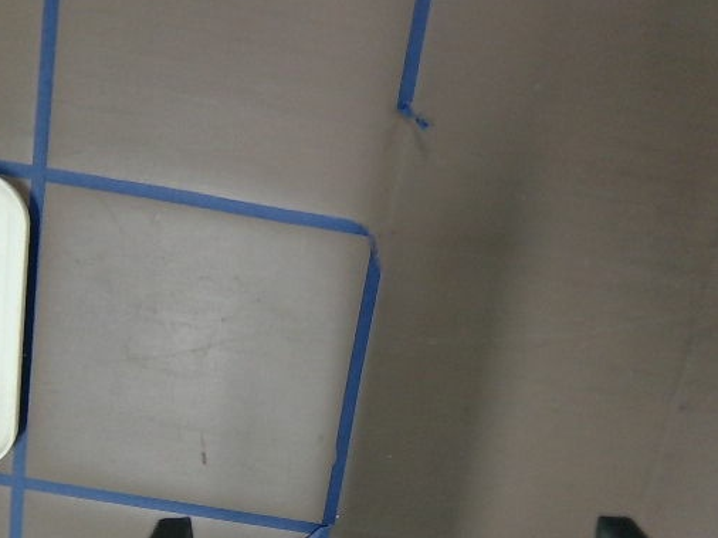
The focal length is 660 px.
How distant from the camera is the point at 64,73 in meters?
0.443

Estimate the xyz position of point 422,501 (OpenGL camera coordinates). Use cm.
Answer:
(4.9, -18.0, -50.3)

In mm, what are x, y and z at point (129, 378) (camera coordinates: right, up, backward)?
(-170, -81, -482)

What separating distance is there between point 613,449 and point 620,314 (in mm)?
106

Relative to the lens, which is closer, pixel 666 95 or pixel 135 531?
pixel 666 95

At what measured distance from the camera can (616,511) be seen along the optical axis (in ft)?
1.664

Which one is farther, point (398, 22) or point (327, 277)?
point (327, 277)

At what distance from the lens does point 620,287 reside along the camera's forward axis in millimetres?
475

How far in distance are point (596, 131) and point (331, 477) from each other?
31.6cm

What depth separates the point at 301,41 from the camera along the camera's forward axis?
1.448 ft

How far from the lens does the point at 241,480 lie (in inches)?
19.62

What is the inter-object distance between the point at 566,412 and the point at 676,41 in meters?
0.268

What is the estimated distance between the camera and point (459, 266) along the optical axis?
18.51 inches

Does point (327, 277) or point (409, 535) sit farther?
point (409, 535)

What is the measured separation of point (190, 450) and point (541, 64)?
1.225ft

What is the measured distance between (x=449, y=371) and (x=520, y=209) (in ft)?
0.418

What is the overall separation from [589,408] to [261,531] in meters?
0.269

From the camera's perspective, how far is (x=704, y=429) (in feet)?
1.626

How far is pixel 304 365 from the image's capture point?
1.581ft

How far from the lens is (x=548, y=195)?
462 millimetres

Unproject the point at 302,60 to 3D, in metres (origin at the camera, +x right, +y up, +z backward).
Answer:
(-0.037, 0.139, -0.443)
